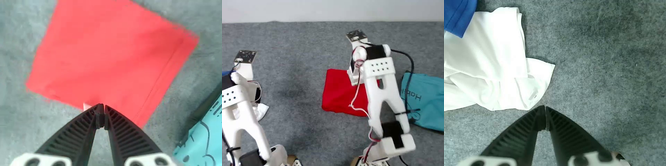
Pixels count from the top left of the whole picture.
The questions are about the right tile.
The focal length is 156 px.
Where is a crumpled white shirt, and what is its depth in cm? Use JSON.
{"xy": [488, 65], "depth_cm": 19.7}
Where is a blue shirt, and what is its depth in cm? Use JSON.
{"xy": [457, 13], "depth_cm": 16.4}
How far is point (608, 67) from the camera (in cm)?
21.7
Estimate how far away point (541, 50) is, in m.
0.216
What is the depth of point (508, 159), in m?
0.075
